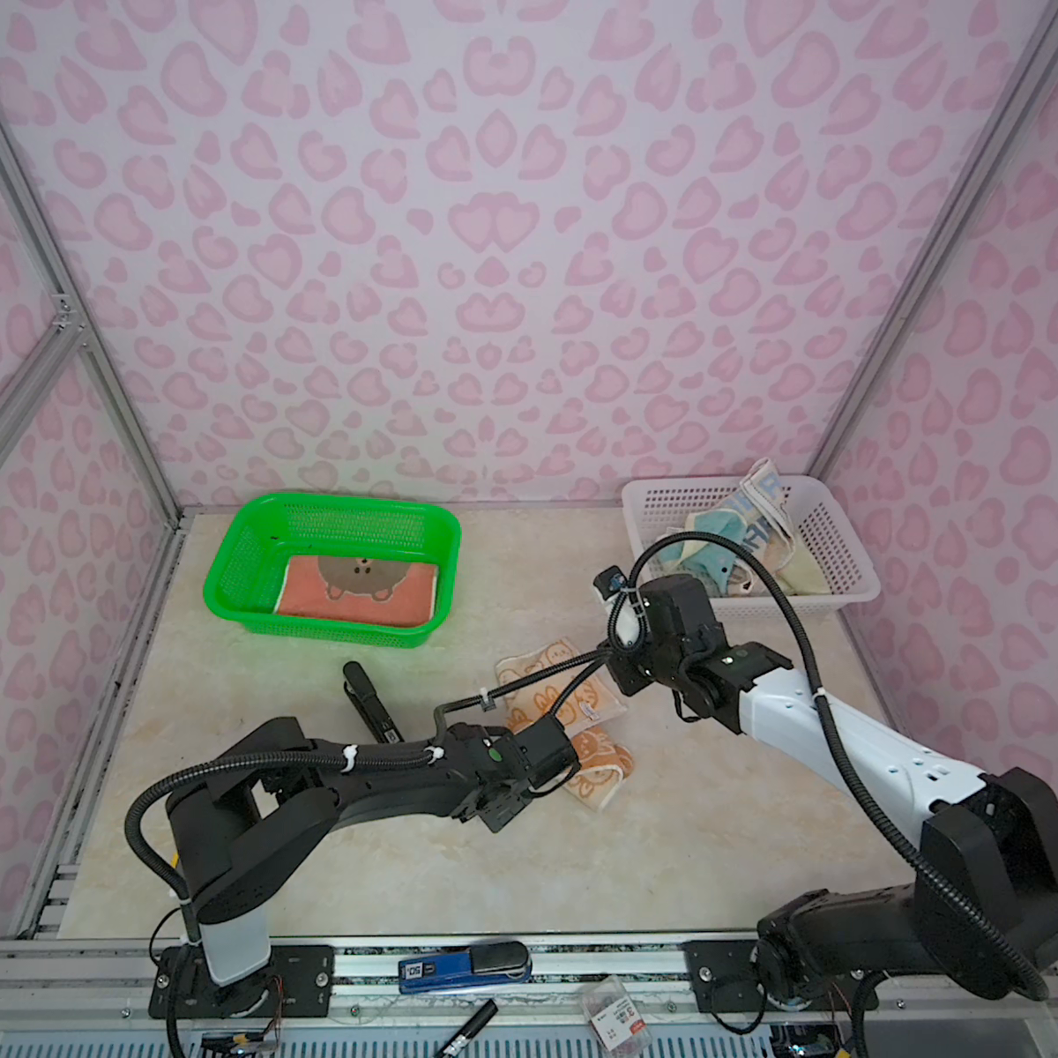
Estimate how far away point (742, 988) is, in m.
0.740
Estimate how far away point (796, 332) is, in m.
1.002
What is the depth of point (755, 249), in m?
0.914
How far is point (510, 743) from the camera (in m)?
0.693
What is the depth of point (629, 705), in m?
0.968
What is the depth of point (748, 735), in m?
0.591
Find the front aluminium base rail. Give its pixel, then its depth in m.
(620, 989), 0.729 m
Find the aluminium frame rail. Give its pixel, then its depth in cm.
(72, 332), 91.5 cm
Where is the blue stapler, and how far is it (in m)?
(481, 961), 0.717 m
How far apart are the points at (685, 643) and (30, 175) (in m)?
0.969
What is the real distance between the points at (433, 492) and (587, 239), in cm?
51.4
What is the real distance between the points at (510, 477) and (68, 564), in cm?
73.6
